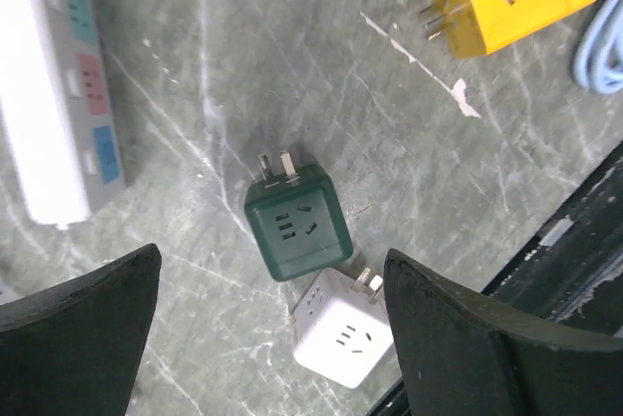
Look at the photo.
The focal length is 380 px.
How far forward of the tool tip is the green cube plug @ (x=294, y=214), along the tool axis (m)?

Close to 0.061 m.

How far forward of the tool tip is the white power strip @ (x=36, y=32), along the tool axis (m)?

Close to 0.094 m.

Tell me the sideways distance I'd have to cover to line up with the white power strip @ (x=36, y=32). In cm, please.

Looks like 11.4 cm left.

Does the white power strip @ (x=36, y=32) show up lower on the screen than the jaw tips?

No.

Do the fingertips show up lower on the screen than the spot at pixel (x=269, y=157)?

Yes.

